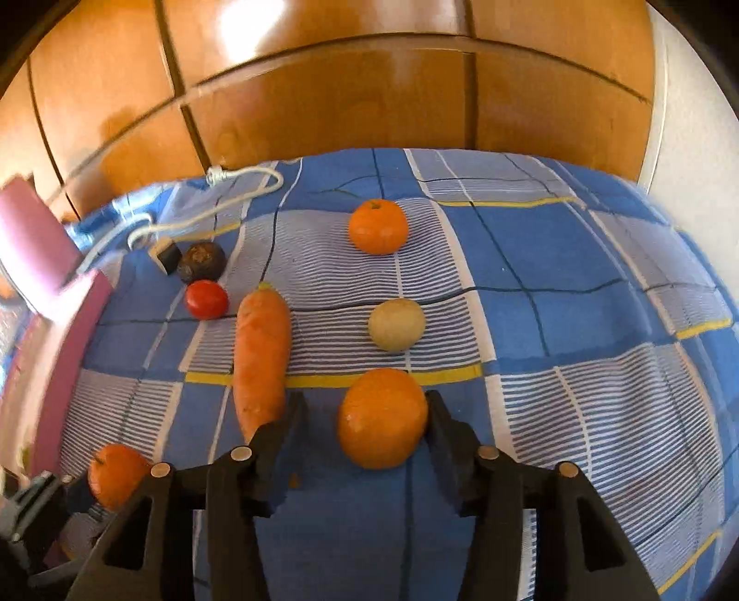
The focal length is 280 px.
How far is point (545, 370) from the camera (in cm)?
11.8
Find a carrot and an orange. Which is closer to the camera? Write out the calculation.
Carrot: at (263, 318), depth ≈ 13.3 cm
Orange: at (383, 412), depth ≈ 9.2 cm
Depths: 9.2 < 13.3
Closer to the camera: orange
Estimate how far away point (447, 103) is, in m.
0.28
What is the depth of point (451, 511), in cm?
8.7
